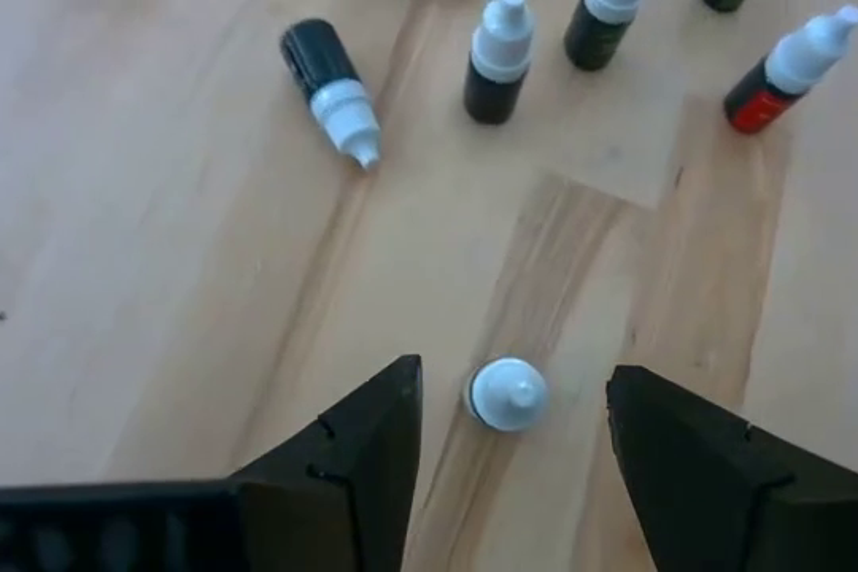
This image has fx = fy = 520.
1. find the forward offset of the tiny whitish food coloring vial at column 316, row 57 from the fingertips along the gripper's pointing direction
A) 7.2 centimeters
B) 12.0 centimeters
A) 7.2 centimeters
2. To reach the red-orange label, how far do I go left or right, up or down, forward or back?
A) 8.6 centimeters right; 5.4 centimeters up; 8.6 centimeters forward
B) 8.6 centimeters left; 5.4 centimeters down; 8.6 centimeters forward
C) 8.6 centimeters left; 5.4 centimeters up; 8.6 centimeters forward
D) 8.6 centimeters right; 5.4 centimeters down; 8.6 centimeters forward
A) 8.6 centimeters right; 5.4 centimeters up; 8.6 centimeters forward
3. sideways and vertical correction to aim the gripper at the tiny whitish food coloring vial at column 316, row 57?
A) 5.8 centimeters right; 6.9 centimeters up
B) 5.8 centimeters left; 6.9 centimeters up
C) 5.8 centimeters left; 6.9 centimeters down
D) 5.8 centimeters right; 6.9 centimeters down
B) 5.8 centimeters left; 6.9 centimeters up
